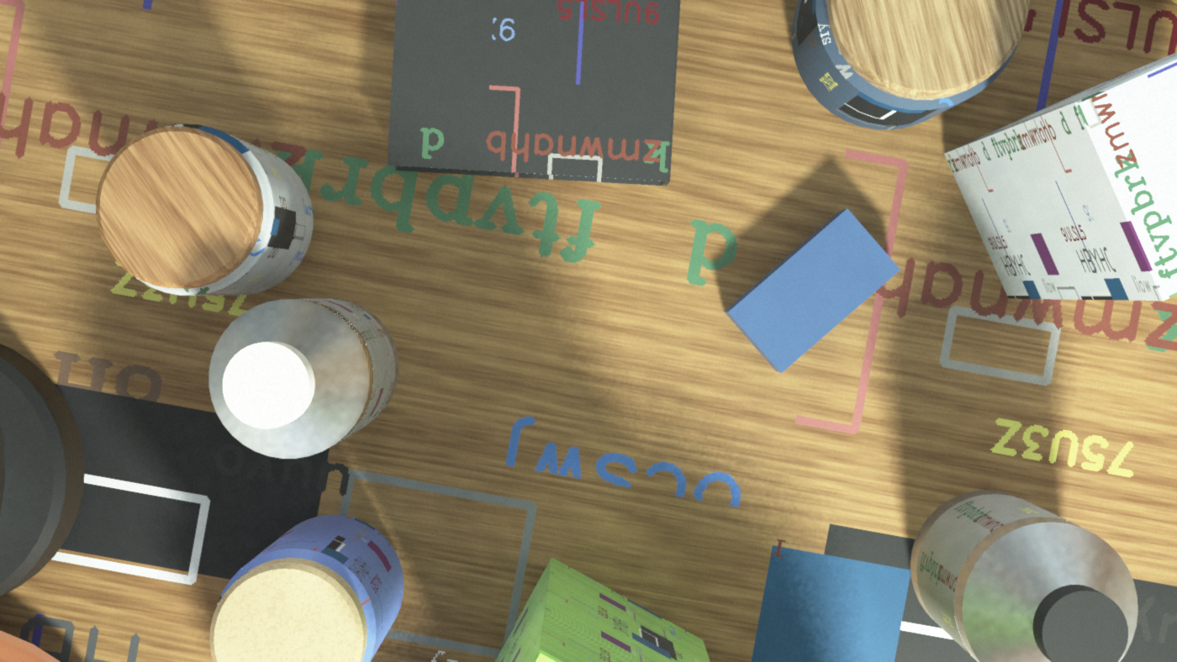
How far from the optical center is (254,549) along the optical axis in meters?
0.76

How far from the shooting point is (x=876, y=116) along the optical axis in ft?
2.32

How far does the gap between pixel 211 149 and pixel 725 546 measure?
282mm

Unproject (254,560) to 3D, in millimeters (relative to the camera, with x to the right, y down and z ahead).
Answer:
(-125, 86, 654)

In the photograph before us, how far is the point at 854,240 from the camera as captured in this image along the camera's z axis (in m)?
0.73

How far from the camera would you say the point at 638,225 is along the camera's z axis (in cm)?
75.7

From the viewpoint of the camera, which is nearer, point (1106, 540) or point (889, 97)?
point (889, 97)

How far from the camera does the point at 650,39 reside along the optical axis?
0.72m

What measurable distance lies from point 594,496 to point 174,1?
0.921 ft

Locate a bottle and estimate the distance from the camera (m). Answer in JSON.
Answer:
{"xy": [1022, 583], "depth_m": 0.635}

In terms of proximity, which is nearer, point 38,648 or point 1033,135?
point 1033,135

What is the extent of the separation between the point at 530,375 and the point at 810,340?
0.12 meters

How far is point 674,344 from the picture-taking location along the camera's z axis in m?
0.76

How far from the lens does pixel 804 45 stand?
28.14 inches

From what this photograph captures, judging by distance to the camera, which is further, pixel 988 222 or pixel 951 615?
pixel 988 222

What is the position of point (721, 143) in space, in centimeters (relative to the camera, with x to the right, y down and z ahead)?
(5.8, -8.1, 75.7)

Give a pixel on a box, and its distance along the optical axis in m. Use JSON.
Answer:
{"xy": [1082, 192], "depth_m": 0.587}

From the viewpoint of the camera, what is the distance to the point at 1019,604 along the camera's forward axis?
2.075 ft

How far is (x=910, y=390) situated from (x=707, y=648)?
14.3 cm
